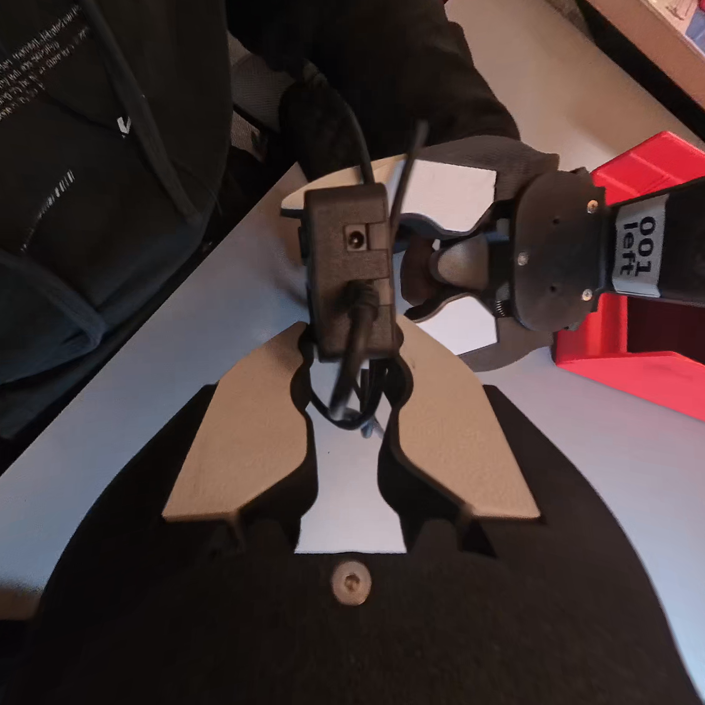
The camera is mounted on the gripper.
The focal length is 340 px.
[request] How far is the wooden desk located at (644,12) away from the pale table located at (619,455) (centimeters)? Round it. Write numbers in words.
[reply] fifty-seven centimetres
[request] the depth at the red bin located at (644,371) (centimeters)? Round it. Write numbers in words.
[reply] twenty-seven centimetres
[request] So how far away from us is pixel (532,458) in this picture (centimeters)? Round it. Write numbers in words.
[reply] seven centimetres
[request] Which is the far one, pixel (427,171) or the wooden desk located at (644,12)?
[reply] the wooden desk located at (644,12)
